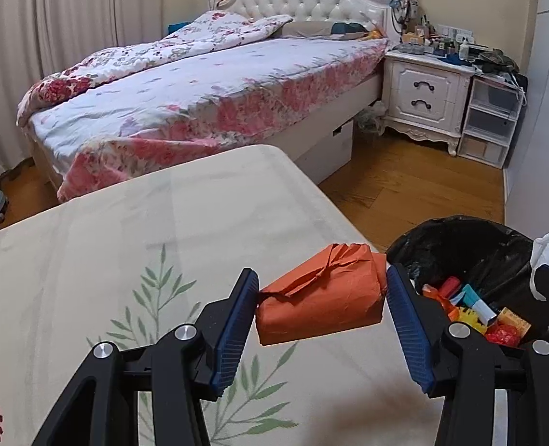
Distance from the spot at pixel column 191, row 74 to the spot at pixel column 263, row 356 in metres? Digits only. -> 0.96
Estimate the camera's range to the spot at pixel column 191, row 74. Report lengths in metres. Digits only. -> 0.89
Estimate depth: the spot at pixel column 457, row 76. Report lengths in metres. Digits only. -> 1.25
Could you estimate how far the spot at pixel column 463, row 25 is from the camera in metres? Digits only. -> 1.32
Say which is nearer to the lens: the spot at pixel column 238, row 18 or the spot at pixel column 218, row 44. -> spot at pixel column 218, row 44
